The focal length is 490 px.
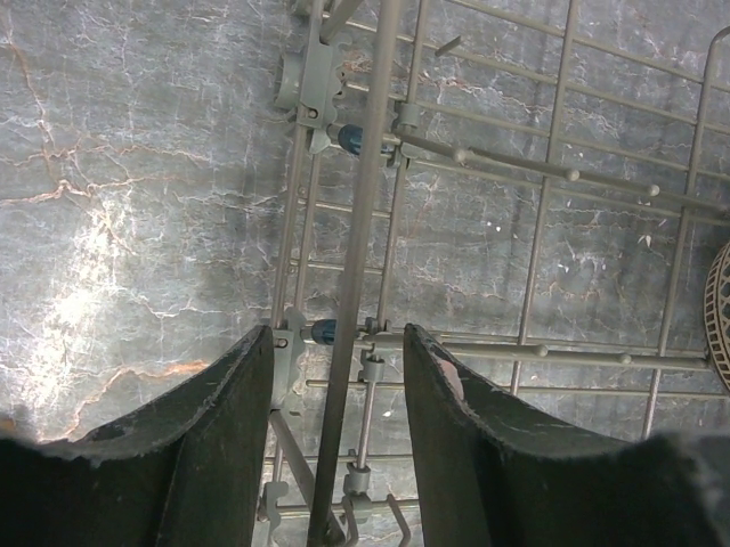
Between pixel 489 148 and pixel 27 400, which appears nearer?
pixel 27 400

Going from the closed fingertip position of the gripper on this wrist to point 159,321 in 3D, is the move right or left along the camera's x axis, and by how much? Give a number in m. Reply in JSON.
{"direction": "left", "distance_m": 0.096}

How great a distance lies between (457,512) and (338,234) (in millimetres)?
207

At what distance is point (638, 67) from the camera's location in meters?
0.333

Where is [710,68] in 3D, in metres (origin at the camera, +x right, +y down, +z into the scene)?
(0.242, -0.144, 0.355)

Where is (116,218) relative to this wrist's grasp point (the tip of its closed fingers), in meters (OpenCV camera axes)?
(-0.112, -0.046, 0.085)

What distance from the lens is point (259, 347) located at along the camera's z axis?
12.0cm

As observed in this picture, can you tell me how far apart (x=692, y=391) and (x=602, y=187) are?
18.3cm

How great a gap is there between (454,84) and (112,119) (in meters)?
0.186

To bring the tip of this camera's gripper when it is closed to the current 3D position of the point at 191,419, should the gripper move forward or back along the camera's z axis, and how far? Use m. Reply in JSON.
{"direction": "back", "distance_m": 0.071}

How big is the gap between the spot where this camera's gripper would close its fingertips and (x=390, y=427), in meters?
0.169

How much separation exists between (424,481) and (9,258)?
8.53 inches

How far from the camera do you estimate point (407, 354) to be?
0.431 feet

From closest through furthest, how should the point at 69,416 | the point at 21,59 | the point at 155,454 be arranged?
the point at 155,454, the point at 21,59, the point at 69,416

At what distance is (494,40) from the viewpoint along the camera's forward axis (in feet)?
0.964

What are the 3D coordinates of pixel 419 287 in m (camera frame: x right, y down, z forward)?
(0.032, 0.008, 0.295)

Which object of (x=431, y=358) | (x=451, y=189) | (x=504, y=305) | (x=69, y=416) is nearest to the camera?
(x=431, y=358)

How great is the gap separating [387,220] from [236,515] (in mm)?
208

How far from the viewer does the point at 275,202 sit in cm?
26.0

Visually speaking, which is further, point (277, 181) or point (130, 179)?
point (277, 181)

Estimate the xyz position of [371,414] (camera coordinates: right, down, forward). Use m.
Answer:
(0.003, 0.083, 0.291)

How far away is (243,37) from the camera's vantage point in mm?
245

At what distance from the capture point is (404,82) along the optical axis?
277mm

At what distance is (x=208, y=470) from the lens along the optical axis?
7.4cm

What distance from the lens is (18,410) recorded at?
0.228 metres

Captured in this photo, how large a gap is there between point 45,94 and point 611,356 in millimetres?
369
